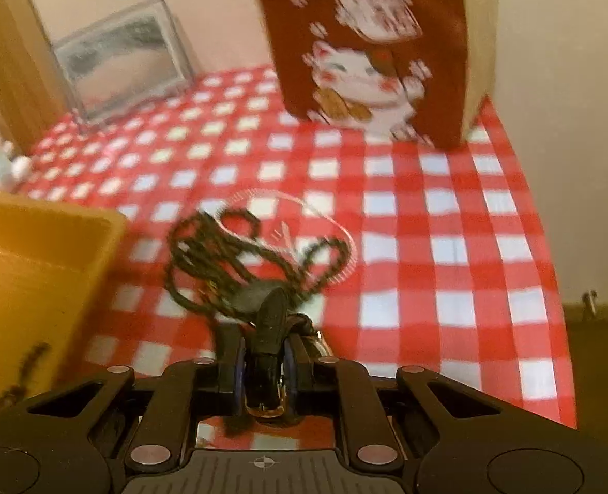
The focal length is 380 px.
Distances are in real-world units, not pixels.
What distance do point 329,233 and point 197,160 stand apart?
0.707 feet

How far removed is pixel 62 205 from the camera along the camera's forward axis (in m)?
0.32

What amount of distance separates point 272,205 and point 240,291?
113 millimetres

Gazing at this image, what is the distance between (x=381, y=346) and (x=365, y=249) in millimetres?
89

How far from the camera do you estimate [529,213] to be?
30.3cm

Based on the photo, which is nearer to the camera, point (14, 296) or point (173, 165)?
point (14, 296)

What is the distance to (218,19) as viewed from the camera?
583mm

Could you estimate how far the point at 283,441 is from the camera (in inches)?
8.50

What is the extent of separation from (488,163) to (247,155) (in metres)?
0.27

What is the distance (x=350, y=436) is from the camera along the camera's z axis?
62 mm

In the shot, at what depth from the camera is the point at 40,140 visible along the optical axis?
635 millimetres

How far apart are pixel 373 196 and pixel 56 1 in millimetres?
756

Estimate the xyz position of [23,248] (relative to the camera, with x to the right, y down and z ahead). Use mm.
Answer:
(-302, 1, 338)

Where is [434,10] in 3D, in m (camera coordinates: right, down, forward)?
(0.118, -0.204, 0.277)

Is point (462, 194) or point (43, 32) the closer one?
point (462, 194)

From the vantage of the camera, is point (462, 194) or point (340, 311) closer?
point (340, 311)

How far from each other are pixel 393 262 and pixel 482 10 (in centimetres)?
26.4

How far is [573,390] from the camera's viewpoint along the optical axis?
19.7cm

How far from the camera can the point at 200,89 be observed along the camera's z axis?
2.014 ft

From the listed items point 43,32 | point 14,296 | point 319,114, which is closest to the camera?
point 14,296

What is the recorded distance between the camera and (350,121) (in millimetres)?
425

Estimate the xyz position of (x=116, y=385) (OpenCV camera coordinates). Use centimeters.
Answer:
(-4.0, 3.0, 7.3)

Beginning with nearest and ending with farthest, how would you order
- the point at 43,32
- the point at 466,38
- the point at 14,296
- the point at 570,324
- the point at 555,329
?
the point at 555,329 < the point at 466,38 < the point at 14,296 < the point at 43,32 < the point at 570,324
